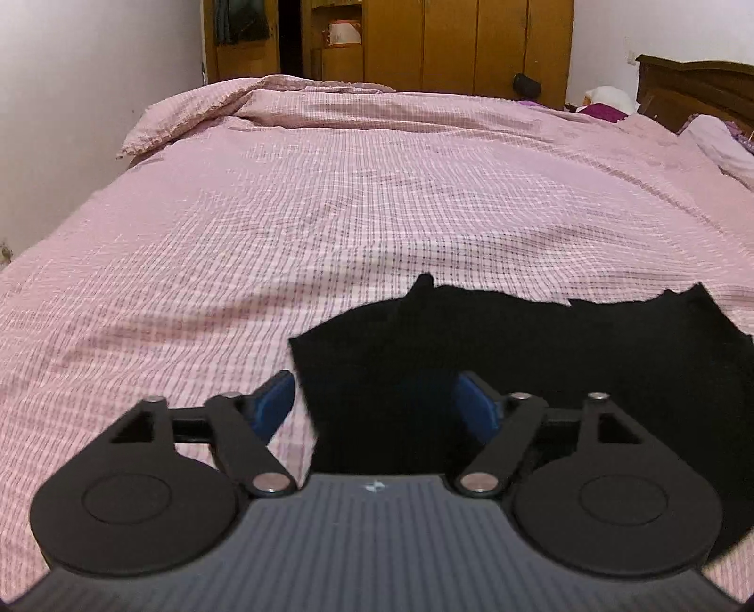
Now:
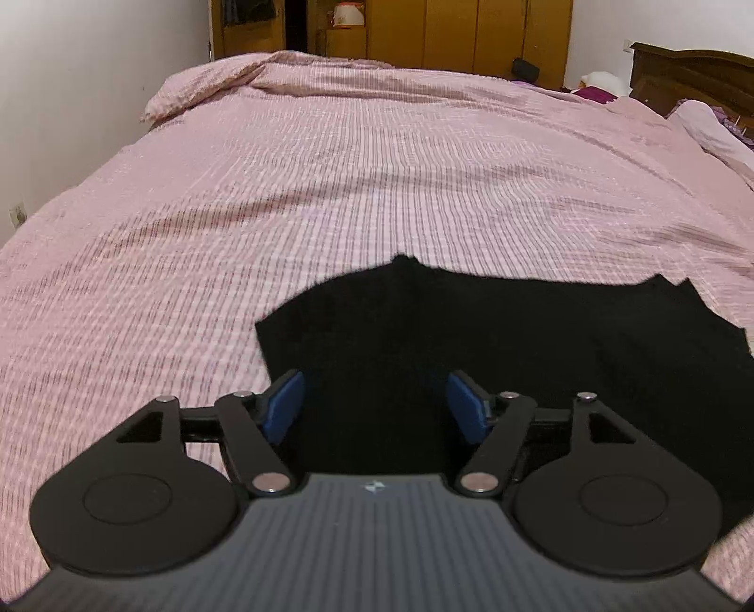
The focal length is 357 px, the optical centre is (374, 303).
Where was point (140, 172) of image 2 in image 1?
[105, 231]
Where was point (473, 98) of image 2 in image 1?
[485, 126]
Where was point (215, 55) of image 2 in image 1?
[208, 78]
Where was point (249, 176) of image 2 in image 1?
[224, 250]
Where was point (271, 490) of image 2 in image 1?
on the gripper
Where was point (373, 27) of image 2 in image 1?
[369, 45]
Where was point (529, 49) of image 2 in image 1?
[530, 64]
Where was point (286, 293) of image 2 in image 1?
hidden
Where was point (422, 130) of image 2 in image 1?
[434, 173]
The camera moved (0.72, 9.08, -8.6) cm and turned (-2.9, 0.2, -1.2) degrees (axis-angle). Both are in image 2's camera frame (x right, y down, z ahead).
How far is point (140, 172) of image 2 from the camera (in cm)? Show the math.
In image 1: (105, 231)
Lens distortion: too large to triangulate
Depth ≈ 48.9 cm
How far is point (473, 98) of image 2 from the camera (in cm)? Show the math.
In image 1: (485, 126)
Lens distortion: too large to triangulate
Depth ≈ 84.6 cm
